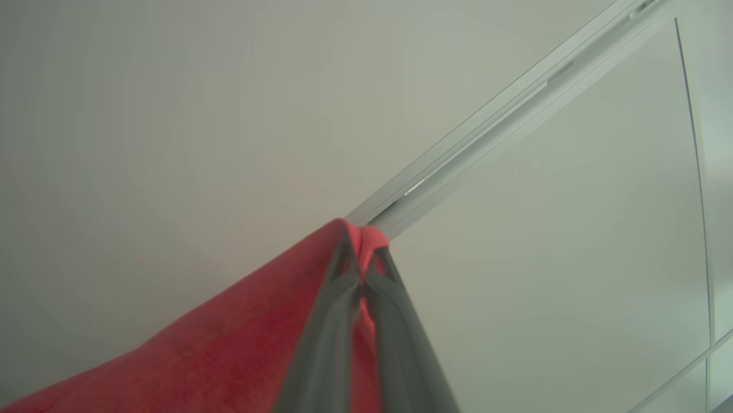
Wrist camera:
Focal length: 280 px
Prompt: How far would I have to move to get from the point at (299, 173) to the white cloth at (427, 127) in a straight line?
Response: white cloth not visible

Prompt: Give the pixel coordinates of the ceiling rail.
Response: (515, 108)

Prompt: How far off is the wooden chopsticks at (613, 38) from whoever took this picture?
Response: not in the image

